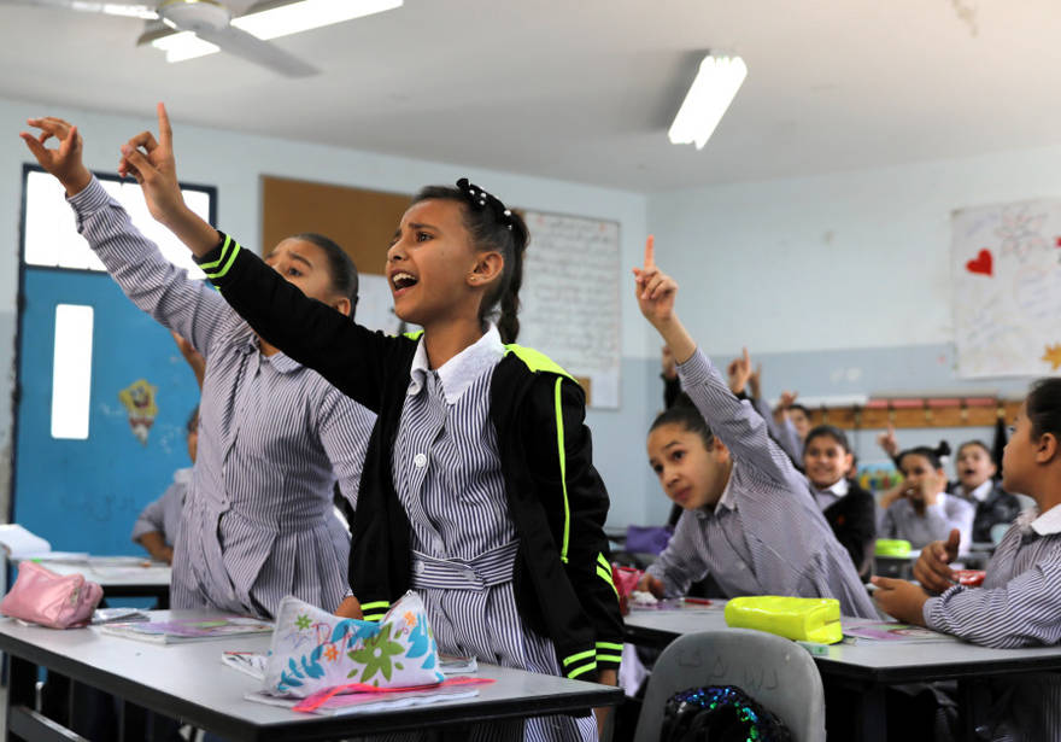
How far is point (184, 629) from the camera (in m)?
1.853
